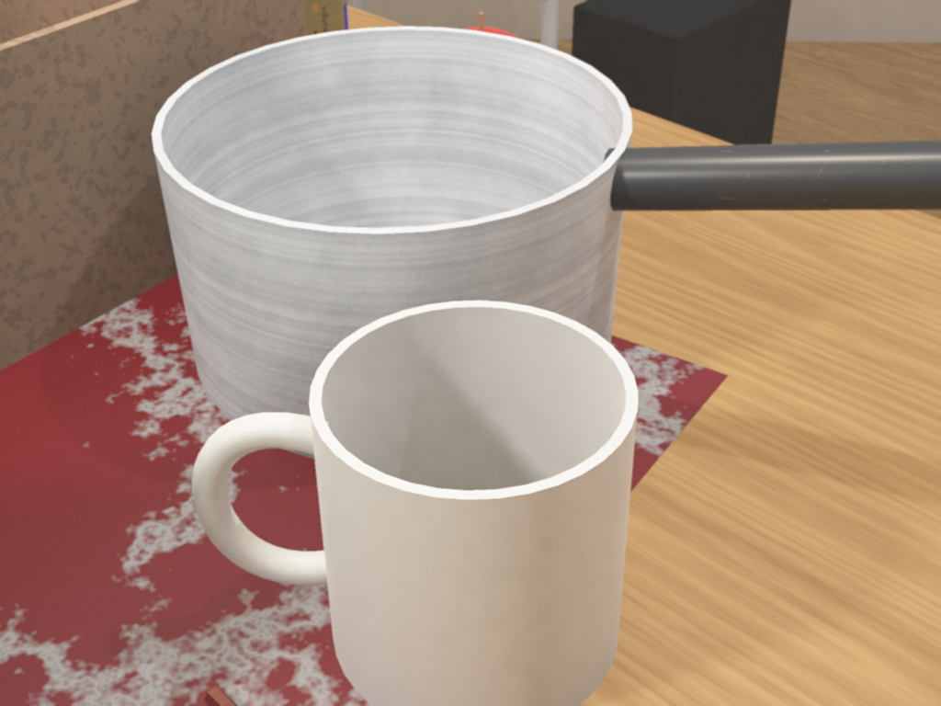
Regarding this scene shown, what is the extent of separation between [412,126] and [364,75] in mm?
30

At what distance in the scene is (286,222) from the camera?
0.397 m

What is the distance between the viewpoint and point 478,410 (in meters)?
0.393

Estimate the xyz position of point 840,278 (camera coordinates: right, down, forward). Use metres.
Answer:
(0.157, -0.031, 0.547)

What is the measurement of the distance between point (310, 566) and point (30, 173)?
0.658ft

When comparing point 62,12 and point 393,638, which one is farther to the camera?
point 62,12

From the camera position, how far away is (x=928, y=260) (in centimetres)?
55.8

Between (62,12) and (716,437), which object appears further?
(62,12)

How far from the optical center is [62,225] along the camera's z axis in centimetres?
49.6

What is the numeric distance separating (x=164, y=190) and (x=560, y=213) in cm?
13.6

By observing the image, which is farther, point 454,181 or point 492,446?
point 454,181

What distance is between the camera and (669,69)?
222.9cm

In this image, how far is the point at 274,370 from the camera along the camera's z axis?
435mm

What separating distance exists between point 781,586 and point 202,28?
0.310m

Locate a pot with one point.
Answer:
[436,164]

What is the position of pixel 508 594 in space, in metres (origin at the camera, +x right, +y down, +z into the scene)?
(0.010, 0.061, 0.323)

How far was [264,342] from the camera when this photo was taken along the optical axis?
430mm

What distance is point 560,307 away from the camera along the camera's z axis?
43.6cm
